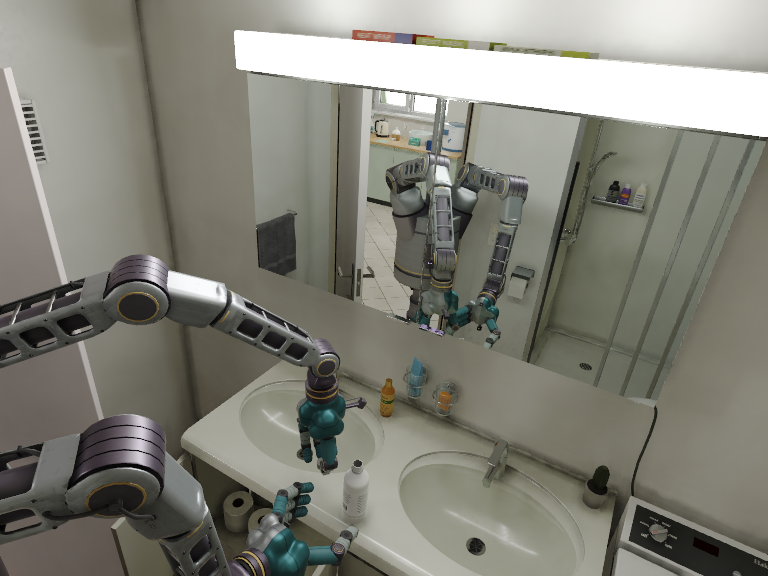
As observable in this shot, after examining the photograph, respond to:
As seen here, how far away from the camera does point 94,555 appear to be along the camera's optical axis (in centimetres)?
152.3

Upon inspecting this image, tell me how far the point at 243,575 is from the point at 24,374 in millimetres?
736

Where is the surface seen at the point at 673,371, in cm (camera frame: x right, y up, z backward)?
(76.8, -22.1, -128.1)

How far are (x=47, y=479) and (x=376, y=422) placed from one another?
1218mm

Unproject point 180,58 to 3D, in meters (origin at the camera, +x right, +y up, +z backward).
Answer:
(-0.739, 0.833, -1.755)

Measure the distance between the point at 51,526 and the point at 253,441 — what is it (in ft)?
3.585

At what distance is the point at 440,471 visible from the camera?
1.582 m

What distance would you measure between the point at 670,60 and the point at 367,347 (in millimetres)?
1255

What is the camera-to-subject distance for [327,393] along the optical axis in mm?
1202

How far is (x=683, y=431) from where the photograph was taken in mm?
1327

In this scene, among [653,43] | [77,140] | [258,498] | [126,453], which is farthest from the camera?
[258,498]

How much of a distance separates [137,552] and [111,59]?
1.679 metres

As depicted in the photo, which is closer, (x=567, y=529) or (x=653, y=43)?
(x=653, y=43)

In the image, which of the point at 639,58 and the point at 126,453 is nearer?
the point at 126,453

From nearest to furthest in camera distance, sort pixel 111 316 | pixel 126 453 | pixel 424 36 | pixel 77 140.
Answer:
pixel 126 453
pixel 111 316
pixel 424 36
pixel 77 140

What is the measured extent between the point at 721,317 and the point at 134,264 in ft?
4.339

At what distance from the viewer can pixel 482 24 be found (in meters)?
1.203

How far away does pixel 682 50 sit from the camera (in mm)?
1025

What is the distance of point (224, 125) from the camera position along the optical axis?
1.767 metres

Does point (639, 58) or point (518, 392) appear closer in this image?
point (639, 58)

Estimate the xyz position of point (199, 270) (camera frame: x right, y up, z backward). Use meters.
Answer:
(-0.828, 0.079, -2.170)

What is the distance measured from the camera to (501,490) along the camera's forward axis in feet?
5.045

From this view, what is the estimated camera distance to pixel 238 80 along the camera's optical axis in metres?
1.657
